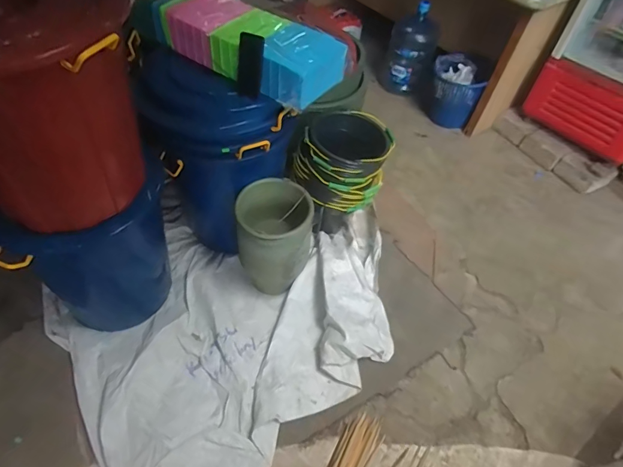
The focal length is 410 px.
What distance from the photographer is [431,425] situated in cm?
130.3

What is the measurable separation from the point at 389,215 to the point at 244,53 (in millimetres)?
931

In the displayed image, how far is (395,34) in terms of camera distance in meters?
2.276

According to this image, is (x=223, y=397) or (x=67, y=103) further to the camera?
(x=223, y=397)

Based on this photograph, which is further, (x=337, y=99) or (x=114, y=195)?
(x=337, y=99)

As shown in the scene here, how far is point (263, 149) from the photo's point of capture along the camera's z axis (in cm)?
121.0

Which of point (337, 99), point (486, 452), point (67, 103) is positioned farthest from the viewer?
point (337, 99)

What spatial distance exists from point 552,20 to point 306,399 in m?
1.884

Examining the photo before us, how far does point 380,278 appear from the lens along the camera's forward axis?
5.286 feet

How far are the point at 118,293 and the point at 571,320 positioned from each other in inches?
63.84

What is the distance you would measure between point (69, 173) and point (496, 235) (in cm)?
158.9

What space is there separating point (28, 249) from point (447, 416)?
128.8 cm

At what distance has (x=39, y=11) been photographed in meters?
0.741

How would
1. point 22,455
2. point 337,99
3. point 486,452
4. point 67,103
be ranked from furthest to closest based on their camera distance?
point 337,99, point 486,452, point 22,455, point 67,103

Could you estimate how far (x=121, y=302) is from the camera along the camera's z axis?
4.475 feet

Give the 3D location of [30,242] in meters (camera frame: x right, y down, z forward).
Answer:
(-0.684, 0.021, 0.946)

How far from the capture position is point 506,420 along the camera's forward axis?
1338mm

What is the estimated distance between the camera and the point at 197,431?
1.202 metres

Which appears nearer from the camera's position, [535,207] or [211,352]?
[211,352]

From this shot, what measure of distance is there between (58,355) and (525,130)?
2221mm

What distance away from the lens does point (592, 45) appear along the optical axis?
1849mm

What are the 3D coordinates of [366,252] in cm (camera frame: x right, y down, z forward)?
(21.7, 7.6, 168.7)

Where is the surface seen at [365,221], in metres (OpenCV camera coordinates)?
(0.220, -0.049, 1.746)
